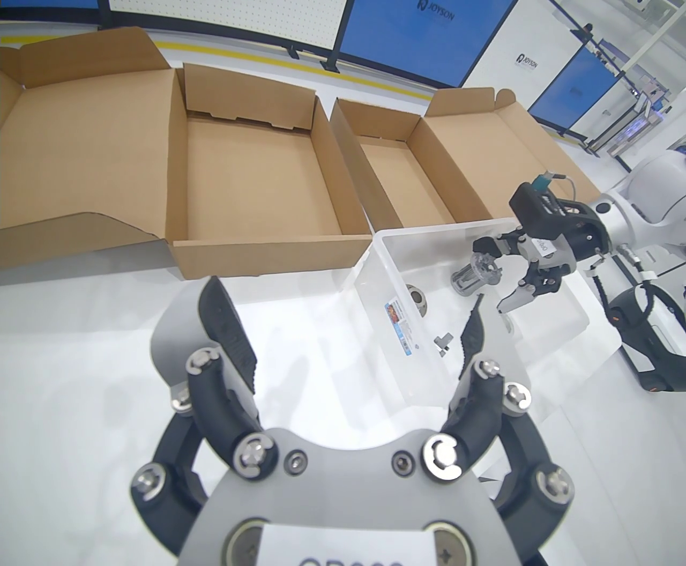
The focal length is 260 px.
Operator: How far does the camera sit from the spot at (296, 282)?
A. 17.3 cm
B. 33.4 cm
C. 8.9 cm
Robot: B.
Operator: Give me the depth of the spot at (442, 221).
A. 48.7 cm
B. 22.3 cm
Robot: A.
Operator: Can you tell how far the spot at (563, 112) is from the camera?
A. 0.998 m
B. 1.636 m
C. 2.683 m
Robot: C.
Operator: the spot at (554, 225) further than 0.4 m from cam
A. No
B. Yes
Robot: A.
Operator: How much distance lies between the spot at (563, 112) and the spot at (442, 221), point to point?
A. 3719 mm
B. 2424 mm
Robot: A.
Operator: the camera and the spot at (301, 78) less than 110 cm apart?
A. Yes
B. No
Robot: B.
